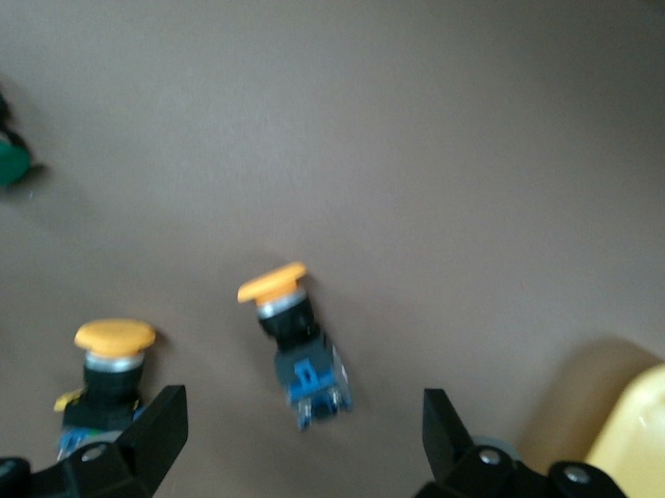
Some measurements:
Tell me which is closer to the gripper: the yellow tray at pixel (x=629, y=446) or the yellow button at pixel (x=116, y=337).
The yellow button

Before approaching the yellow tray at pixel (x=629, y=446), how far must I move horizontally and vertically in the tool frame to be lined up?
Right 18.6 cm, then down 6.5 cm

